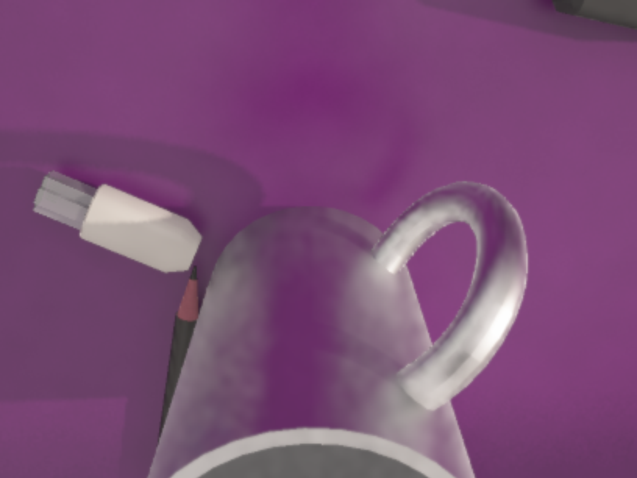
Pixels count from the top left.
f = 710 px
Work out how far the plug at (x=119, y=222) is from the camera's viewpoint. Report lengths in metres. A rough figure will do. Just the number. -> 0.21
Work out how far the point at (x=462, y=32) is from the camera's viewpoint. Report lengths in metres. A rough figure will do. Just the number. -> 0.20
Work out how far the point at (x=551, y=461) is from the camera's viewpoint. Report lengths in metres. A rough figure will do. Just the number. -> 0.26
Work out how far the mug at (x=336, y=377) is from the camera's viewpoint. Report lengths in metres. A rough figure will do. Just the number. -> 0.13
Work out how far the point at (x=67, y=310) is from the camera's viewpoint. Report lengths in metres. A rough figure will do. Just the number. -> 0.23
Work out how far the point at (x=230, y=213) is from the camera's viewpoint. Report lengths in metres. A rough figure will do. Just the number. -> 0.22
